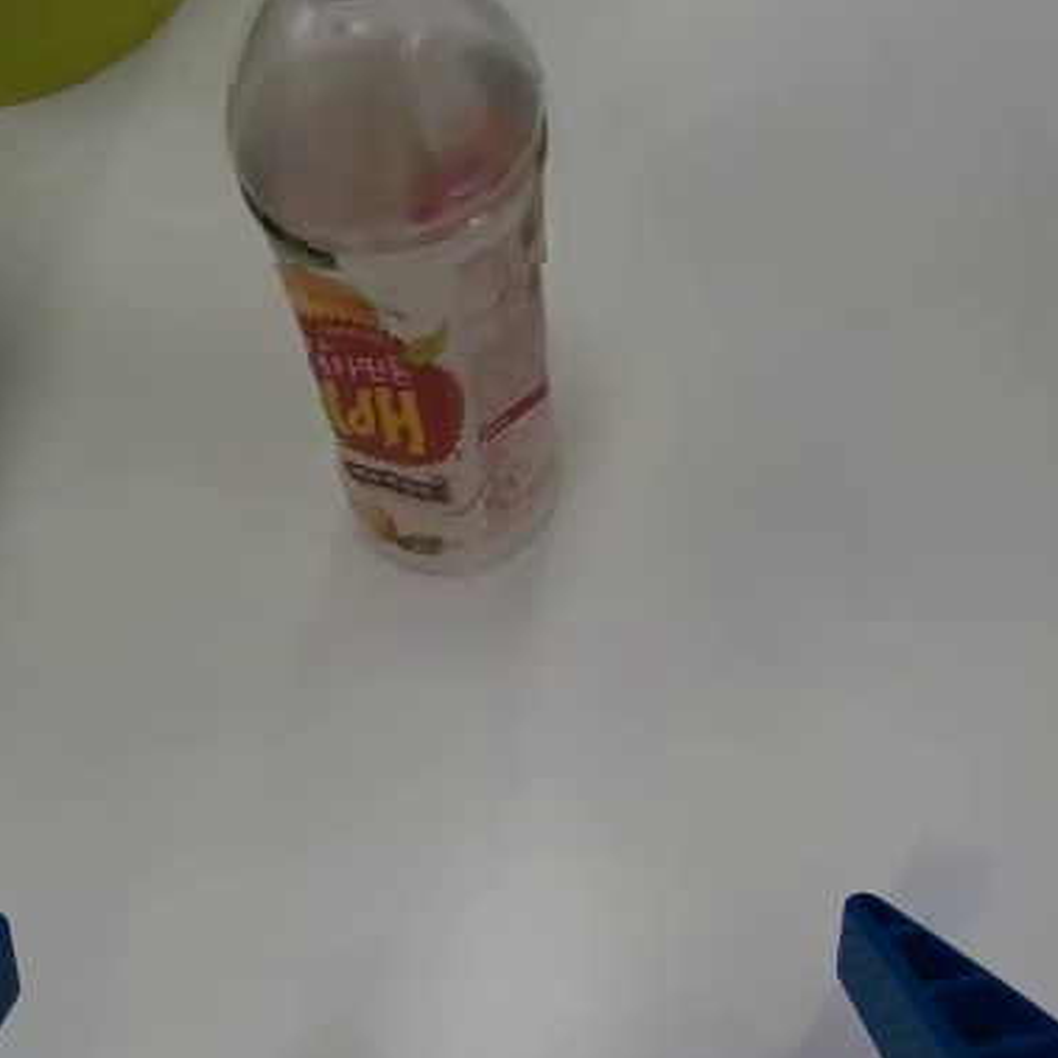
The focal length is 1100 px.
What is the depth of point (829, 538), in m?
0.34
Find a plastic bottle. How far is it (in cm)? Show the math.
Pixel: (401, 205)
Endpoints: (234, 160), (544, 150)
Size in the image = √((544 − 234)² + (160 − 150)²) = 310 px
True size ≈ 6.4 cm
Distance from the camera = focal length × true size ÷ size in the image = 1100 × 6.4 ÷ 310 = 22.7 cm
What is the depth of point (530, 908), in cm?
30.2
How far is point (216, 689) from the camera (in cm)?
34.1
